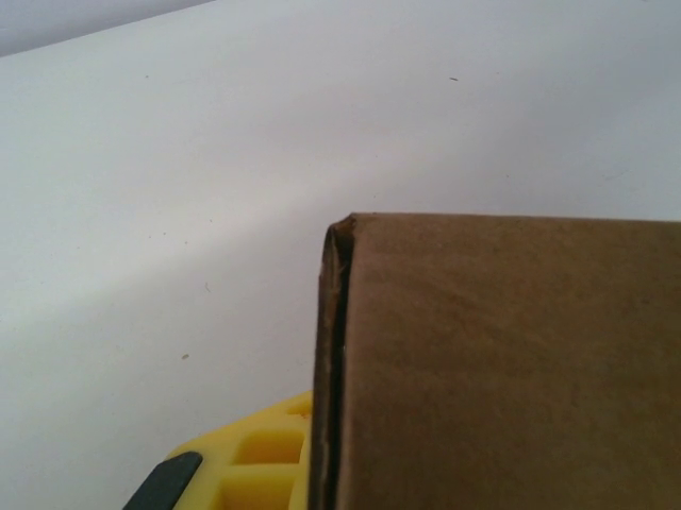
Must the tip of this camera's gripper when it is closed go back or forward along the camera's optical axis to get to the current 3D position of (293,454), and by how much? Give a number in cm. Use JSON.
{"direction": "back", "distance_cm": 2.0}

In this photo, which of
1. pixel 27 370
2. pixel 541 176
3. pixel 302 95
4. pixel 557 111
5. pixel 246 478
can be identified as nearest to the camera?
pixel 246 478

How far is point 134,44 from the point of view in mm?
326

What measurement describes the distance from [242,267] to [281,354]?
0.04 meters

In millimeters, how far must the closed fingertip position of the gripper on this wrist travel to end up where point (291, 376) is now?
52

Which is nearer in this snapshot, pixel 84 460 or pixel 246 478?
pixel 246 478

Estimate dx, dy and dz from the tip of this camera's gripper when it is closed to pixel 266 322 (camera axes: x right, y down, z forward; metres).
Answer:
(-0.028, -0.009, 0.063)

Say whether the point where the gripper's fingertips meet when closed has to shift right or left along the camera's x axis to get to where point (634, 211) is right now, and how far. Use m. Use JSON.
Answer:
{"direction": "right", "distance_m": 0.128}

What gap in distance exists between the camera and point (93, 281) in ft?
0.57

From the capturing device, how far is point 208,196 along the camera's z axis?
0.669 feet

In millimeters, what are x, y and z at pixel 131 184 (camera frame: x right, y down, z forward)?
(-106, -36, 214)

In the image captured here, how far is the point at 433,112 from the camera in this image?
0.783 feet

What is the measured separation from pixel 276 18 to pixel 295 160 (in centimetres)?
19.4

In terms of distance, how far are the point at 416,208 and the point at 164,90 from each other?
7.65 inches

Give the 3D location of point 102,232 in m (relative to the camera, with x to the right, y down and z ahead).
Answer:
(-0.109, -0.011, 0.193)

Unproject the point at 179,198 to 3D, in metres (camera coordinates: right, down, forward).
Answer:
(-0.078, -0.028, 0.205)

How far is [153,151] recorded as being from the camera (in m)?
0.23

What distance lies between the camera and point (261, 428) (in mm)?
72

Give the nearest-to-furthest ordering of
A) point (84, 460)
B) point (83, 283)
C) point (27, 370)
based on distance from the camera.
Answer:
1. point (84, 460)
2. point (27, 370)
3. point (83, 283)

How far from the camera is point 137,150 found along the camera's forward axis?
0.23m

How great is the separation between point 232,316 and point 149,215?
0.250 ft

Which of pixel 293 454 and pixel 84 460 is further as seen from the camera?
pixel 84 460

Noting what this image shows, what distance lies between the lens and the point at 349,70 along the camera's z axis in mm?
277

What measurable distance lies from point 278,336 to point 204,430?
0.04 m

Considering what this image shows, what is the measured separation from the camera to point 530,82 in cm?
25.4

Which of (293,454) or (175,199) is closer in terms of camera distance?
(293,454)

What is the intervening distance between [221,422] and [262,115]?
17.9 centimetres
